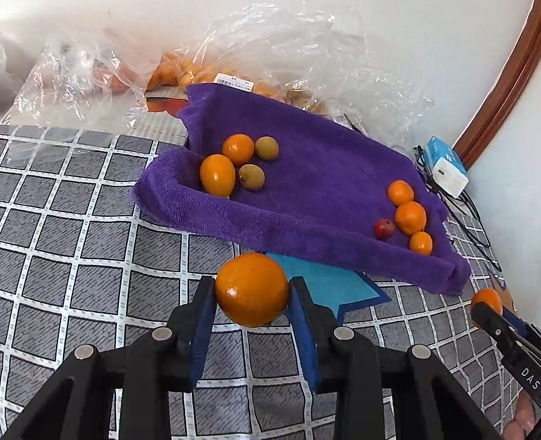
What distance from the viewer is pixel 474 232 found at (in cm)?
42.4

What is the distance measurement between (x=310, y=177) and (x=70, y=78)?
309mm

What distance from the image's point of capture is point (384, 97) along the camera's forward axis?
399mm

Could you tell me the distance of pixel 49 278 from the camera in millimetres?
133

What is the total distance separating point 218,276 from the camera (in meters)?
0.11

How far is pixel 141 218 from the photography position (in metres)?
0.19

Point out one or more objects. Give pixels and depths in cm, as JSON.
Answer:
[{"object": "small smooth orange fruit", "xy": [252, 289], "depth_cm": 10.2}, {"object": "purple towel", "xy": [325, 176], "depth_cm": 31.1}]

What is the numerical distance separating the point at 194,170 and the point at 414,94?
398mm

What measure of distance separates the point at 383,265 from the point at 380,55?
0.41m

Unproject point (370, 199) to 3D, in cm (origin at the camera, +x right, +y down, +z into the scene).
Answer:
(12.8, -2.6, 32.0)

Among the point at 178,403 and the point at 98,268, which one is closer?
the point at 178,403

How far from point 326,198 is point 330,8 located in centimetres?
26.9

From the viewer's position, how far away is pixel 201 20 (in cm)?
33.0

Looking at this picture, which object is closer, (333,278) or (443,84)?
(333,278)

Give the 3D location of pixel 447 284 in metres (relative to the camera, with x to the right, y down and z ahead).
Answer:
(0.222, 0.080, 0.267)

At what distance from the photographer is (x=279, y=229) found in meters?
0.20

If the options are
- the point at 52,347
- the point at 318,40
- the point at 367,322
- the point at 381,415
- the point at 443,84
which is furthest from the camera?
the point at 443,84

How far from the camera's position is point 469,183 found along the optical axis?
580mm
